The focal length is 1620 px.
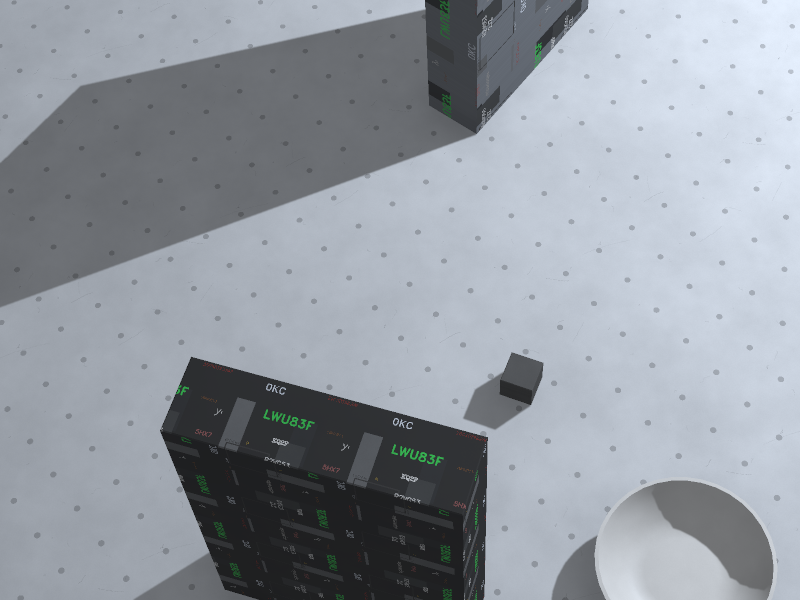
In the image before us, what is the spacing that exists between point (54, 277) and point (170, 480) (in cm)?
23.0

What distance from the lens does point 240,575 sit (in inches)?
49.19

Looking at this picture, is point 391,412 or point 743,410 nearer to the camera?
point 391,412

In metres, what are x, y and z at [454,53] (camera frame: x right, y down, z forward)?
(0.048, -0.217, 1.420)

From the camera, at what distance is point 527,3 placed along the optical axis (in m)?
1.430

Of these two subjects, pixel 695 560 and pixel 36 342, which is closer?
pixel 695 560

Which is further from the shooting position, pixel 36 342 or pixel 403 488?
pixel 36 342

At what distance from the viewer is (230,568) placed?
1.242 metres

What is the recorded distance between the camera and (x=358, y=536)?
1.085 metres

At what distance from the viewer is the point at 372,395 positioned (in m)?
1.377

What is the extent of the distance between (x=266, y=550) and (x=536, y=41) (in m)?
0.579

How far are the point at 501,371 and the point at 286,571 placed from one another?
0.286 m

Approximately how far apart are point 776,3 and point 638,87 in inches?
6.68

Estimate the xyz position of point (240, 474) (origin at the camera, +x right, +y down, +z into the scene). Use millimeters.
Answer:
(-104, 114, 1051)

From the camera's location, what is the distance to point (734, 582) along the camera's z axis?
50.33 inches

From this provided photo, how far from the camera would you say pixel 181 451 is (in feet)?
3.440

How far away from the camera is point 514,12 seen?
141.6cm
